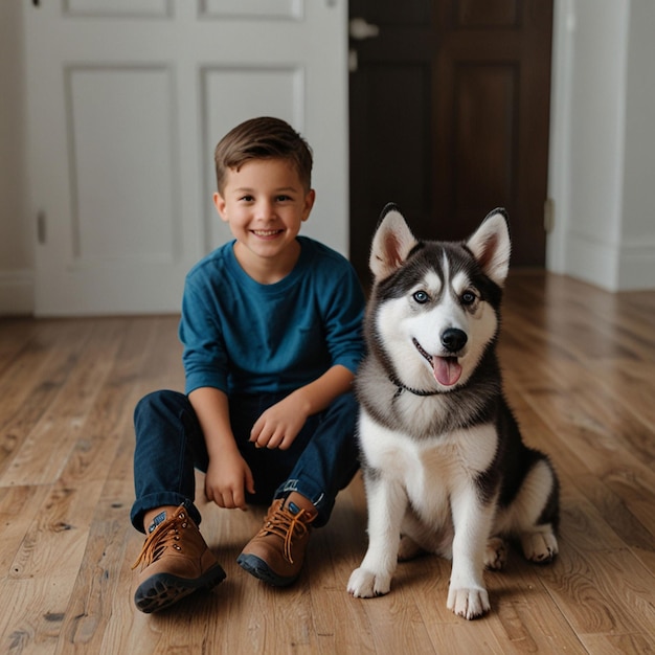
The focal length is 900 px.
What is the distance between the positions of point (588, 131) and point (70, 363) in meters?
2.77

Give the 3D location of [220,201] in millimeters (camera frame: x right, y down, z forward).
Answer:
(-216, -254, 1823)

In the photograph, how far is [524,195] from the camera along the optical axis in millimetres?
4750

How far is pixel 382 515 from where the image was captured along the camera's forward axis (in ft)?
4.95

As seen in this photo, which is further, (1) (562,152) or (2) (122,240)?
(1) (562,152)

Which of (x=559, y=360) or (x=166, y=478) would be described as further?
(x=559, y=360)

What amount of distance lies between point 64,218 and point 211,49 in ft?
3.07

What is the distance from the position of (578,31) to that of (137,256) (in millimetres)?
2423

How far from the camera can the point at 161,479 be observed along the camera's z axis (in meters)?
1.58

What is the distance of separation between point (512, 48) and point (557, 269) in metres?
1.15

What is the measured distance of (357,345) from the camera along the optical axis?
1.82 m

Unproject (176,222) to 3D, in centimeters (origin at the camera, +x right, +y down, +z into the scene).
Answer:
(-65, -45, 388)

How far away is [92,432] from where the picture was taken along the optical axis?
7.79ft

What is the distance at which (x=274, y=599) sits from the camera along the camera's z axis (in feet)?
4.96

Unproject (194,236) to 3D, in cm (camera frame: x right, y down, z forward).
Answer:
(-57, -39, 388)

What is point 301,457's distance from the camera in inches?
67.0

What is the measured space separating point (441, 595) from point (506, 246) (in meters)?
0.59

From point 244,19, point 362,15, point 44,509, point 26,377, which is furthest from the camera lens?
point 362,15

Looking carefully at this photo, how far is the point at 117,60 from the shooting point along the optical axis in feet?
12.1

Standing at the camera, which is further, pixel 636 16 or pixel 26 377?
pixel 636 16

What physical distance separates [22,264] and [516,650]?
320 cm

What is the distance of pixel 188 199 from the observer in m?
3.84

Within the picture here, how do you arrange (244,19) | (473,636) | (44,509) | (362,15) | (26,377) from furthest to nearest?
1. (362,15)
2. (244,19)
3. (26,377)
4. (44,509)
5. (473,636)
